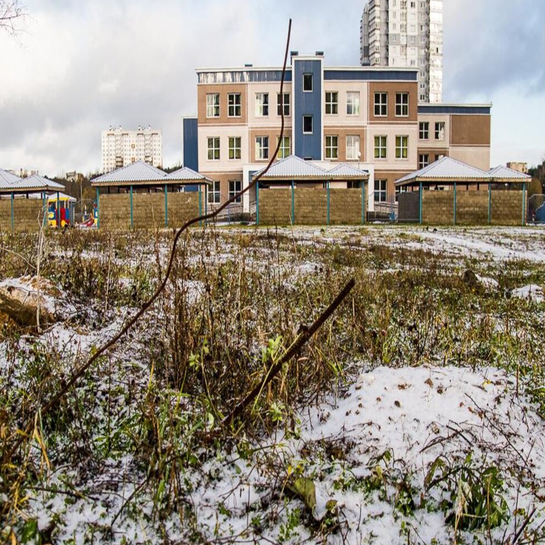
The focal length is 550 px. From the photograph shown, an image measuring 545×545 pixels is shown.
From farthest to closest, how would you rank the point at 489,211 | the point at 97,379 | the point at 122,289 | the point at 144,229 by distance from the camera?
the point at 489,211, the point at 144,229, the point at 122,289, the point at 97,379

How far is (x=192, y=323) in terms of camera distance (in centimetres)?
393

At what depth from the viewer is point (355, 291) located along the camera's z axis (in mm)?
6189

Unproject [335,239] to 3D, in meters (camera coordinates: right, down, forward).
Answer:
(1.96, -1.02, 17.13)

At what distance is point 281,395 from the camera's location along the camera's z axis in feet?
10.8

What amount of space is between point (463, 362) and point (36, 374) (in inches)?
119

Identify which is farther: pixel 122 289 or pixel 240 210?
pixel 240 210

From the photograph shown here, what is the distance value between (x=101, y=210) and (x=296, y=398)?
28521 millimetres

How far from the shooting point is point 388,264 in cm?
1058

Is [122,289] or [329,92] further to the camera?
[329,92]

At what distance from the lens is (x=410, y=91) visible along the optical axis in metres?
45.6

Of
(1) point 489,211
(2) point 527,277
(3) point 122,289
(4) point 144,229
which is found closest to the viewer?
(3) point 122,289

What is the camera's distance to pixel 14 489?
2.21m

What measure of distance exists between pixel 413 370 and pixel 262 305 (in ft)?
5.88

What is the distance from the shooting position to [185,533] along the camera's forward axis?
88.6 inches

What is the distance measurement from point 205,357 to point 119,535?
1.50m

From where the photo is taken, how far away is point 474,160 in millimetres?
52287

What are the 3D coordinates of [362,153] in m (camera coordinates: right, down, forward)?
(7.43, -9.76, 45.87)

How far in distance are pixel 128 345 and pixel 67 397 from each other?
937mm

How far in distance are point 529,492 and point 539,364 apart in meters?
1.94

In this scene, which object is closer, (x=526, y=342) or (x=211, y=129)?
(x=526, y=342)

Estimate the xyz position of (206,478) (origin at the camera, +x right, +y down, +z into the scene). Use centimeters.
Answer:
(-32, 100, 264)

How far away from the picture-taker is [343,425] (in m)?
3.11
